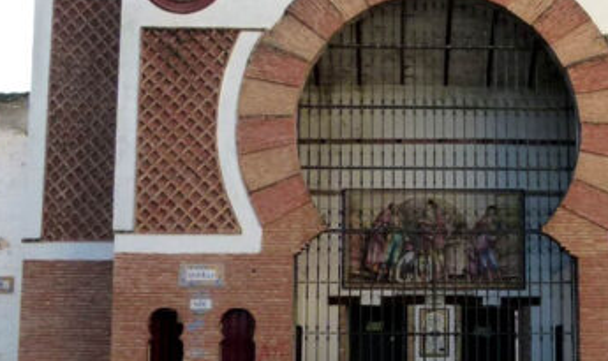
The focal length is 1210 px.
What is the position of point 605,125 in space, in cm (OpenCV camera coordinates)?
(314, -57, 1237)

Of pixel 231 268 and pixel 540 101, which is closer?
pixel 231 268

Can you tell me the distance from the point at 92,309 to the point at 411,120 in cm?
443

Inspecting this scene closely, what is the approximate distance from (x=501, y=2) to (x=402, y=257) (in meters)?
3.51

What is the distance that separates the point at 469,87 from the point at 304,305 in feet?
11.0

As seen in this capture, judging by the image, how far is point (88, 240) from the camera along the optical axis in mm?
13362

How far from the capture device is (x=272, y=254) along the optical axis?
12428 mm

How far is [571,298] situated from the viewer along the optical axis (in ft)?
42.1

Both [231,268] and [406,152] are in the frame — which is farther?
[406,152]

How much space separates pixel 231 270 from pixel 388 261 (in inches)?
108

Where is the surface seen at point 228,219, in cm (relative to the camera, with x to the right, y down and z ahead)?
(-76, 39, 1256)

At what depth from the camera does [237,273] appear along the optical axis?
12460 mm

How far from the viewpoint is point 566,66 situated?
12.5 metres

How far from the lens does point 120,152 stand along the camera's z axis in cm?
1272

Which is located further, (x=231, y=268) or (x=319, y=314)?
(x=319, y=314)

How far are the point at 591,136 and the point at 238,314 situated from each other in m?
4.08

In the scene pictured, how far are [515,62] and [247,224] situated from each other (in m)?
4.16

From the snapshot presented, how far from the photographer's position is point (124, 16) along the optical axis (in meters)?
13.0

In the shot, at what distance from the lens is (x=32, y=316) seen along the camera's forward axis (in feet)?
44.0

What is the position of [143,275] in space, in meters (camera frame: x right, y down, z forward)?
(-1.61, 0.96, 12.55)

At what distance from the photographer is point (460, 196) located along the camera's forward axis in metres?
14.7
